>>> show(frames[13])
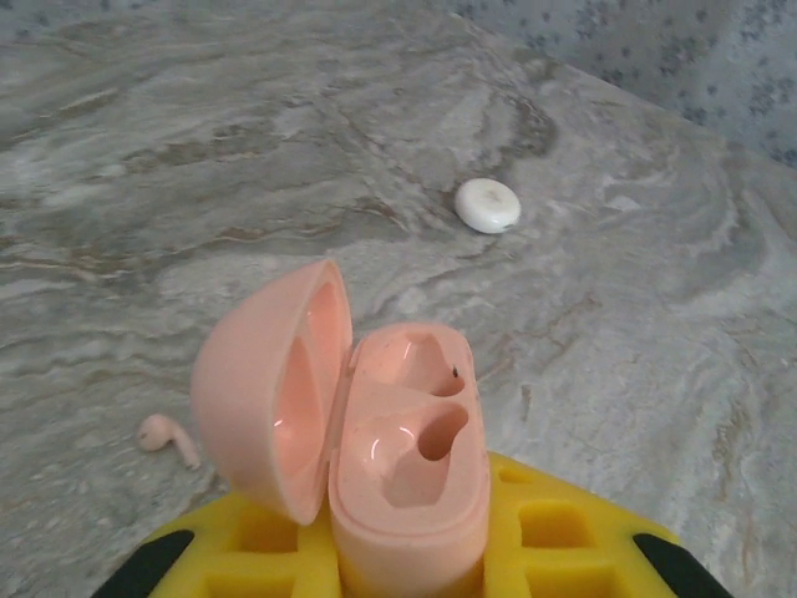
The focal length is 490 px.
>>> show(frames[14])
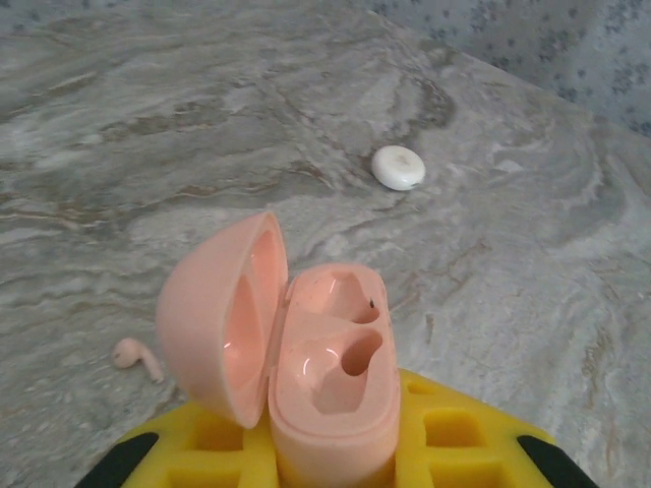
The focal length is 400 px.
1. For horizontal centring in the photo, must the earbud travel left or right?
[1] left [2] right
[2] right
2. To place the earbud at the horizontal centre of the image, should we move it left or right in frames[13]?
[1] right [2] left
[1] right
